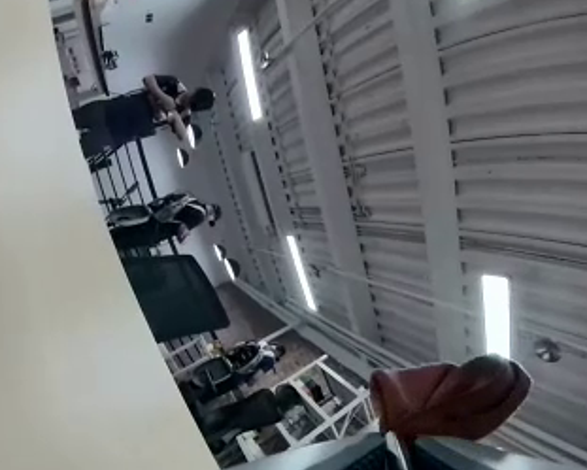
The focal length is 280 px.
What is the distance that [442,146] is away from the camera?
218.3 cm

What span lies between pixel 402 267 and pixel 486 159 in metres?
1.652

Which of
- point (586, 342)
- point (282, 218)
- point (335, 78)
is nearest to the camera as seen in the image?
point (586, 342)

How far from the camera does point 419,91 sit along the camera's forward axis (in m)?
2.089

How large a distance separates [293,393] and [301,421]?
119.1 centimetres

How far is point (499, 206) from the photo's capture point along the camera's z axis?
75.29 inches

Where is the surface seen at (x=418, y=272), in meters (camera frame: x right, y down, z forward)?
(1.396, 0.401, 3.004)

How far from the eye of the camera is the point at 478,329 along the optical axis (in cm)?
236.0

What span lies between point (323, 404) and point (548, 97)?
3.553 metres

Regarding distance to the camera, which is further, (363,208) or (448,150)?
(363,208)

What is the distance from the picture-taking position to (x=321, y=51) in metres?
3.396

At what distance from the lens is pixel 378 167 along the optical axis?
3.102 metres

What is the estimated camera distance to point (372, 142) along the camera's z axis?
10.111 feet

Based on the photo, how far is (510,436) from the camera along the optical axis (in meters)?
1.706

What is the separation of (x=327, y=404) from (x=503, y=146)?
3.109 metres

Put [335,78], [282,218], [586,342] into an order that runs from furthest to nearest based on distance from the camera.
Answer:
[282,218] → [335,78] → [586,342]

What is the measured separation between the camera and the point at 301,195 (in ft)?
16.002

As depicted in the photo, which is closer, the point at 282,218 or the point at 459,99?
the point at 459,99

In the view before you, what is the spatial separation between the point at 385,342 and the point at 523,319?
2475 millimetres

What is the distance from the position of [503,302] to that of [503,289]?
102mm

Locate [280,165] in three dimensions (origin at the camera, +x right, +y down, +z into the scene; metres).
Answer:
(-0.248, -1.210, 5.176)

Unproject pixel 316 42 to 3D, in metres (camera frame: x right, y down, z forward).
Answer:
(0.138, -2.365, 3.361)

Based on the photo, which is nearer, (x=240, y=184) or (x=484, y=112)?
(x=484, y=112)
